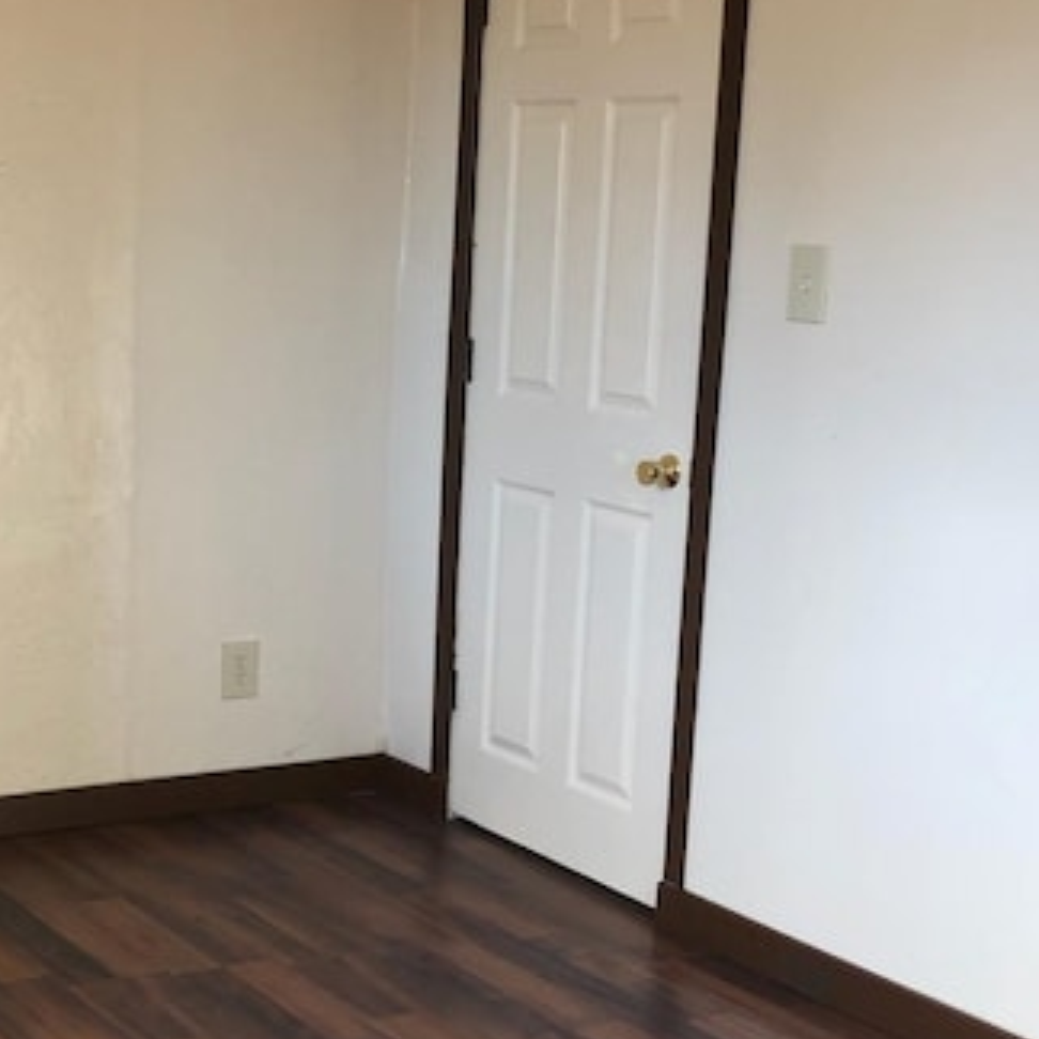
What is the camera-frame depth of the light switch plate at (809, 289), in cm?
396.9
